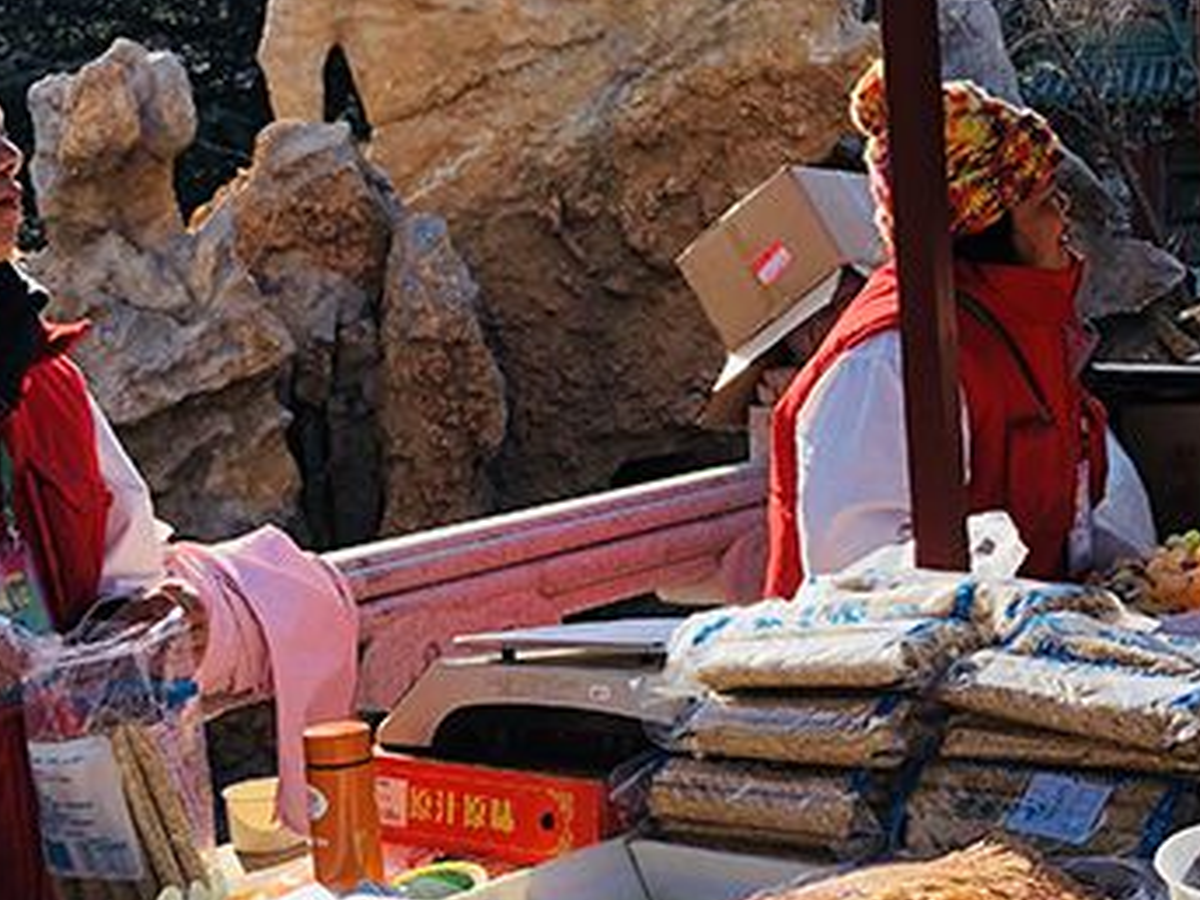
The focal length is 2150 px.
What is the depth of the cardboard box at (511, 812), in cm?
278.9
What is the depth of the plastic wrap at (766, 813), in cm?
257.6
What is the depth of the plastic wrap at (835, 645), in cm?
265.0
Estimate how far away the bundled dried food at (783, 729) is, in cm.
258.8
